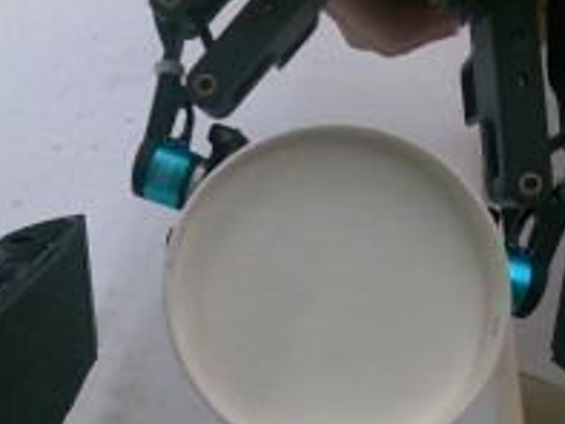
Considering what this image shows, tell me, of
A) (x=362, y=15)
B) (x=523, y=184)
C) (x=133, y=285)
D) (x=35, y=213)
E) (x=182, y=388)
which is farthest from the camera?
(x=35, y=213)

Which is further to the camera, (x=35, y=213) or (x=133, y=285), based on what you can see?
(x=35, y=213)

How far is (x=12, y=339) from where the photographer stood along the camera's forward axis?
0.243 feet

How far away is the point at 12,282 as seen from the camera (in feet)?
0.257

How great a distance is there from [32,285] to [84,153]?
253mm

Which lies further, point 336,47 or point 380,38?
point 336,47

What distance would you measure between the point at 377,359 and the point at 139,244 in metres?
0.197

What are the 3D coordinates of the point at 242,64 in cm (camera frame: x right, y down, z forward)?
(-0.9, -3.4, 14.7)

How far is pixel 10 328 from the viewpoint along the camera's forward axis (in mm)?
74

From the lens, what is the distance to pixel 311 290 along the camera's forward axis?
10.4 cm

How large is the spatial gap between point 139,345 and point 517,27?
0.586 feet

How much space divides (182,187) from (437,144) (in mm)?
238

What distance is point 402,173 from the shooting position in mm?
102

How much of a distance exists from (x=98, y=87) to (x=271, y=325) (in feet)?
0.958

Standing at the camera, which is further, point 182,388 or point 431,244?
point 182,388

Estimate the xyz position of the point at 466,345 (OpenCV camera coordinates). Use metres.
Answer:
(0.031, 0.023, 0.104)

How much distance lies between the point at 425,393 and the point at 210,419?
143 millimetres

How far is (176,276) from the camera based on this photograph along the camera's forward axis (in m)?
0.103

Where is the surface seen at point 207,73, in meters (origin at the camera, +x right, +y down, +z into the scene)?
(-0.017, -0.032, 0.147)

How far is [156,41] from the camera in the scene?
0.401 metres

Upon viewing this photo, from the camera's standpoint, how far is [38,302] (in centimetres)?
8.1

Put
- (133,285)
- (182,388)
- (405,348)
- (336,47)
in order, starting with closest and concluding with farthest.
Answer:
(405,348) < (182,388) < (133,285) < (336,47)

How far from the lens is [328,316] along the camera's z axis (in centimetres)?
10.4
